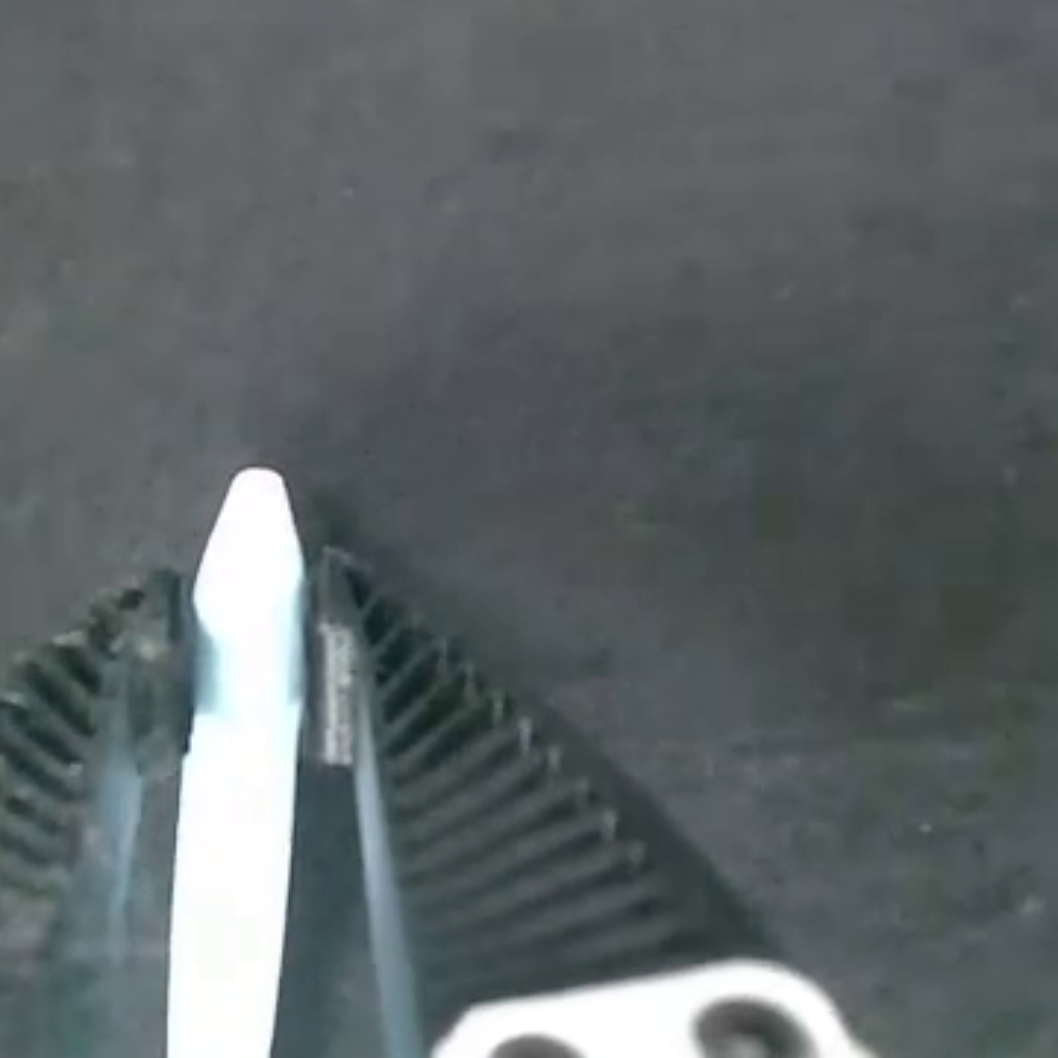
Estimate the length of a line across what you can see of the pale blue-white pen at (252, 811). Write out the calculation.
True span ≈ 1.1 cm
Opposite edges: (180, 806), (292, 814)
Span in the image = √((292 − 180)² + (814 − 806)²) = 112 px
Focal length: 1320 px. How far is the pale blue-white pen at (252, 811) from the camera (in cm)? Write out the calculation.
Distance = focal length × true span ÷ span in the image = 1320 × 1.1 ÷ 112 = 13.0 cm
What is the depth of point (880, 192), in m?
0.126
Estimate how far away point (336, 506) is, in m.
0.136
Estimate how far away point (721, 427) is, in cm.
13.3
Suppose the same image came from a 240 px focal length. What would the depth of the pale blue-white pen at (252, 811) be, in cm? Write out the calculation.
Distance = focal length × true span ÷ span in the image = 240 × 1.1 ÷ 112 = 2.4 cm
